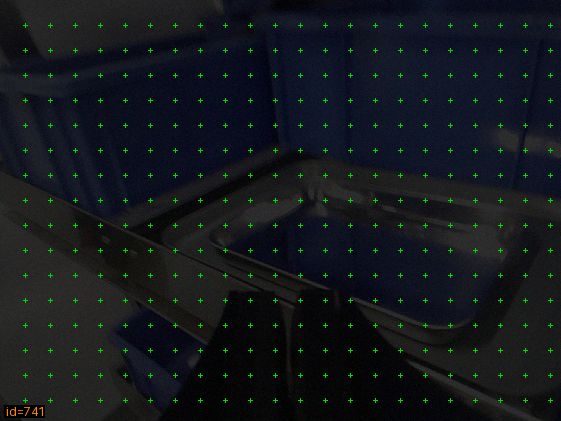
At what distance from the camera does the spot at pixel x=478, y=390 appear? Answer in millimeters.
261 millimeters.
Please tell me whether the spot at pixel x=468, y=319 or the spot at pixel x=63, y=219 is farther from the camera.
The spot at pixel x=63, y=219.
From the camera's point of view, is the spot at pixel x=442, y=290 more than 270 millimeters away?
Yes.
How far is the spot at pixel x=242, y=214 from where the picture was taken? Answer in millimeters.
500 millimeters.
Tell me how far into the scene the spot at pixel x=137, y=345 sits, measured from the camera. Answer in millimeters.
953 millimeters.
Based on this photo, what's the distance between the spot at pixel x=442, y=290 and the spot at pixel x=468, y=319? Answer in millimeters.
68 millimeters.
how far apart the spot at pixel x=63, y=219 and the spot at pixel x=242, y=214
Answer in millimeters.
264 millimeters.
